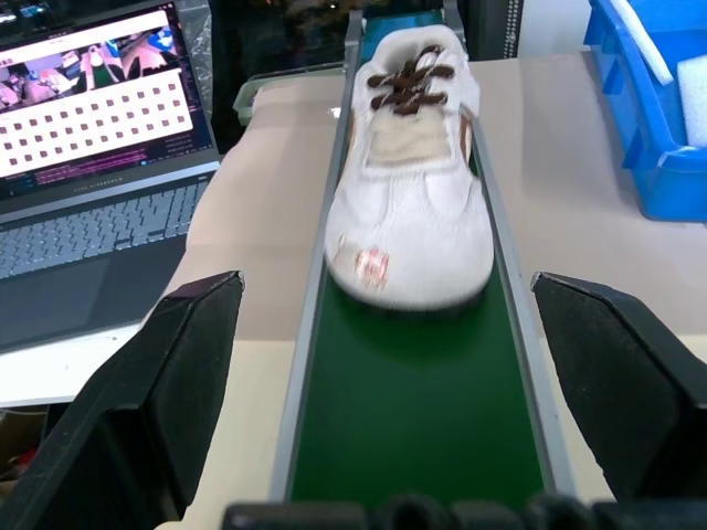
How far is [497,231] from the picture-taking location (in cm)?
19.9

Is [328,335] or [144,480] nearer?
[144,480]

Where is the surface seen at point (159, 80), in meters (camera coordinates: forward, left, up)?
(0.537, 0.238, 0.232)

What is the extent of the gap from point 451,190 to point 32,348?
403 mm

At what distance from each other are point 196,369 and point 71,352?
37.6 cm

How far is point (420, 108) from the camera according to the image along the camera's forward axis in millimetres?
188

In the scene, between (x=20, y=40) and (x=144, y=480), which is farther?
(x=20, y=40)

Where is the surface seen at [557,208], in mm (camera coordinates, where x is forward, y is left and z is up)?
(308, -147, 42)

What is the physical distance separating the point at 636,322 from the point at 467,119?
0.459 ft

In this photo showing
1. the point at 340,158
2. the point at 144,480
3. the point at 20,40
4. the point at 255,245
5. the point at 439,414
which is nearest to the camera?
the point at 144,480

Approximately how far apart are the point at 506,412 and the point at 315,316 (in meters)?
0.079

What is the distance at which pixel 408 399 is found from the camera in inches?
5.77

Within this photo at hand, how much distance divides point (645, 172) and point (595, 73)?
8.14 inches

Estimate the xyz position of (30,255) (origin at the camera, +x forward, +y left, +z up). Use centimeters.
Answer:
(46.8, 34.8, 1.2)

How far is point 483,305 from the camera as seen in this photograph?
6.67 inches

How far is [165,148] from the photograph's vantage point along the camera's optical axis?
0.543 m

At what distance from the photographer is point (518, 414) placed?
0.451ft

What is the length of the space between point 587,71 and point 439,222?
0.391m

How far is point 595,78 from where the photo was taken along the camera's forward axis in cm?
42.8

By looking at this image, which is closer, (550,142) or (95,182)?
(550,142)

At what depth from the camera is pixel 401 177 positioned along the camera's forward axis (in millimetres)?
169

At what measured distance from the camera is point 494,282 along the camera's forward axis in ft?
0.581

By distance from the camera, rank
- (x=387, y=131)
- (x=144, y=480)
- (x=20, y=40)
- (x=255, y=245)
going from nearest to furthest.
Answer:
1. (x=144, y=480)
2. (x=387, y=131)
3. (x=255, y=245)
4. (x=20, y=40)
